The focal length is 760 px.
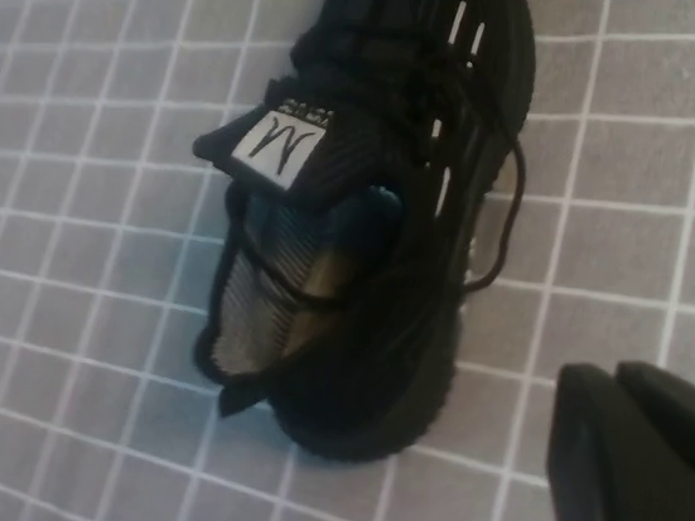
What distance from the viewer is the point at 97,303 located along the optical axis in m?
0.422

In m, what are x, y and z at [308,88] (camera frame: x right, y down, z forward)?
(-0.016, -0.071, 0.314)

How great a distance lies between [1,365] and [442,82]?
29.9 centimetres

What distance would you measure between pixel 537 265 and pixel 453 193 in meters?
0.054

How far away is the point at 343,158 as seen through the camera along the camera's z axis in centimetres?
28.6

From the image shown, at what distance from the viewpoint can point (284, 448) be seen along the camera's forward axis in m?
0.353

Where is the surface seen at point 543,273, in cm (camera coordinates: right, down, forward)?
(8.4, 0.6, 33.2)

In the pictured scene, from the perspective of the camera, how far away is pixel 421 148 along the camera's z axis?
1.013ft

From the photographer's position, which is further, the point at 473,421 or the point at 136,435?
the point at 136,435

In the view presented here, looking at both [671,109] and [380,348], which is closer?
[380,348]

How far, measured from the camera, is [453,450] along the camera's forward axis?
32.4cm

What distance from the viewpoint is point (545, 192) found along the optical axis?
343 millimetres

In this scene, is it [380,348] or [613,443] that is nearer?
[613,443]

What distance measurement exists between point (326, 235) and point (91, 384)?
0.564ft

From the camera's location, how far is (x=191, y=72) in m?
0.449

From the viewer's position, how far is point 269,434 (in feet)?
1.176

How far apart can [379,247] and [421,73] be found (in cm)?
7.5

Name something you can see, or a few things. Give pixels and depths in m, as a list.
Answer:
- shoe (390,218): 0.325 m
